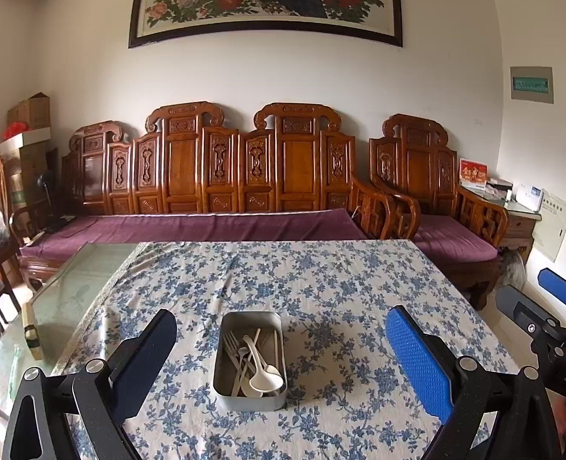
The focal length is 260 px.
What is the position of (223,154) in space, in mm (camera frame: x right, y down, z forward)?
(-353, -451, 1490)

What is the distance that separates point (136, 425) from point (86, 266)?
660 mm

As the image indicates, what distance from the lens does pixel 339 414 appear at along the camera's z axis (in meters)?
0.358

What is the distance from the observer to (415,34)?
49.43 inches

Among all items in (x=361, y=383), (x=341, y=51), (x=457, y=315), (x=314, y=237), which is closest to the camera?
(x=361, y=383)

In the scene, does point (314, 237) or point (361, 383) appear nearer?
point (361, 383)

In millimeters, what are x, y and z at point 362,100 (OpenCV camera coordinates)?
(503, -821, 1459)

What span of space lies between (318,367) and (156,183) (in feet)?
4.803

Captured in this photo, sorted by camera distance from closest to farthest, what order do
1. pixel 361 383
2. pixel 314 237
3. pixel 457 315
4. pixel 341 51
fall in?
pixel 361 383
pixel 457 315
pixel 314 237
pixel 341 51

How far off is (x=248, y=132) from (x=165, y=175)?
1.908 feet

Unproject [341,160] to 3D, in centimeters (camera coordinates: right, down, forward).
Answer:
(35.7, -42.5, 152.4)

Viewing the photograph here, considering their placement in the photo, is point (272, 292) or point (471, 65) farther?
point (471, 65)

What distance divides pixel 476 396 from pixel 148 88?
1.882m

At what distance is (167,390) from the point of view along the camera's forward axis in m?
0.384

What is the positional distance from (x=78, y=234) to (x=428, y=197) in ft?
7.353

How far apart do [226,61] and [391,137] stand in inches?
45.03

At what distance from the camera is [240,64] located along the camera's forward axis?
4.438 feet

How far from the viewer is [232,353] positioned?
470 mm

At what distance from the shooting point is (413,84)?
140.6cm

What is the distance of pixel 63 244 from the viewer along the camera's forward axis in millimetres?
1076

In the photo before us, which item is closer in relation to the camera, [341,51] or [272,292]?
[272,292]

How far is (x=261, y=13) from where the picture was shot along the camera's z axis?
1198 mm

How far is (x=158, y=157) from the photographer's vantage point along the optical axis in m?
1.468
